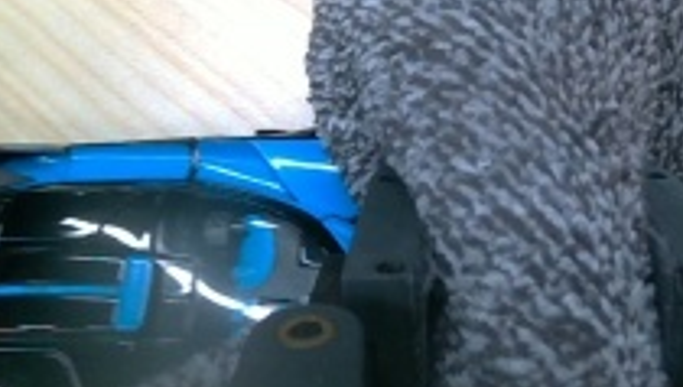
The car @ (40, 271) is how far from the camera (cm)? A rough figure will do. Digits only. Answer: 12
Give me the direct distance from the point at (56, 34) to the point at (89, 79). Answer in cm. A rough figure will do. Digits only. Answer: 2
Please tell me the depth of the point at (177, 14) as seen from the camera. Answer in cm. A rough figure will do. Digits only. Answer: 18
